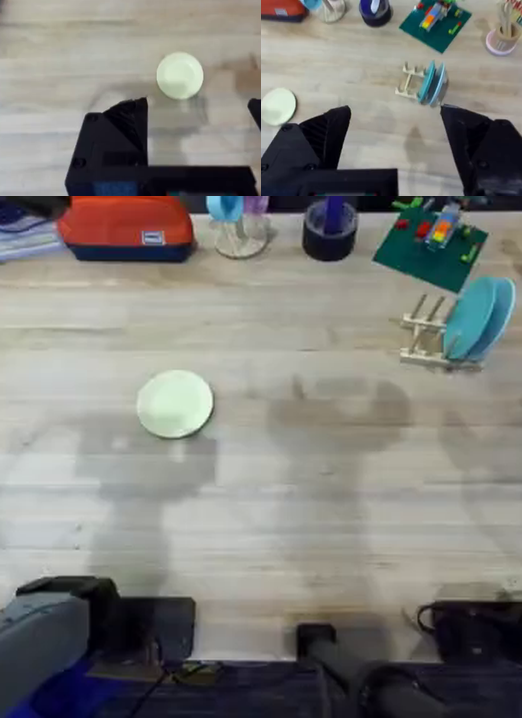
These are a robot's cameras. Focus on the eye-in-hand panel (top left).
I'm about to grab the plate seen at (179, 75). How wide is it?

11.6 centimeters

